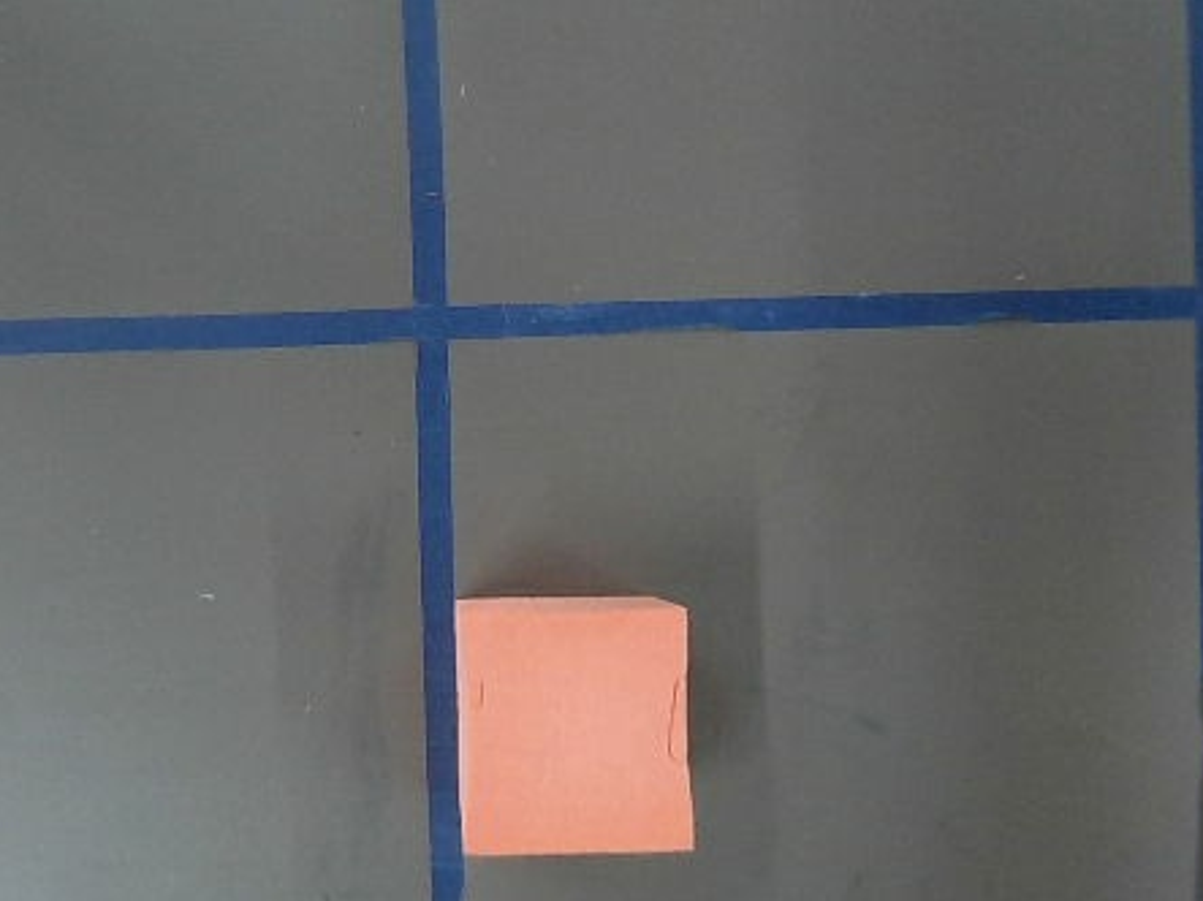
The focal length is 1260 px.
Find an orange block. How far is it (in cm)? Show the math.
Pixel: (568, 679)
Edges: (573, 599), (578, 854)
Size in the image = sqrt((578 - 573)^2 + (854 - 599)^2) = 255 px
Actual size: about 6.5 cm
Depth = focal length * actual size / size in the image = 1260 * 6.5 / 255 = 32.1 cm
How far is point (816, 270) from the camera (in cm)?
37.0
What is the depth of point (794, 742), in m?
0.380
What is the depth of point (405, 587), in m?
0.372
